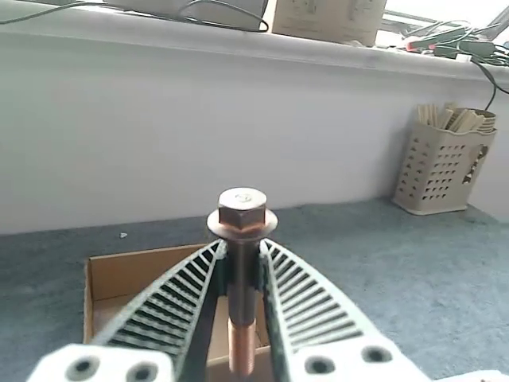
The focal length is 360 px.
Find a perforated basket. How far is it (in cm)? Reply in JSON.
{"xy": [444, 159], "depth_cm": 60.1}
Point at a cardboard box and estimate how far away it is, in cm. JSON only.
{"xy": [115, 278], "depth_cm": 36.2}
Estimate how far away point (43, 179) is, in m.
0.440
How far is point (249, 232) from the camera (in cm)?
11.2
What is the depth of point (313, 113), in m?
0.544
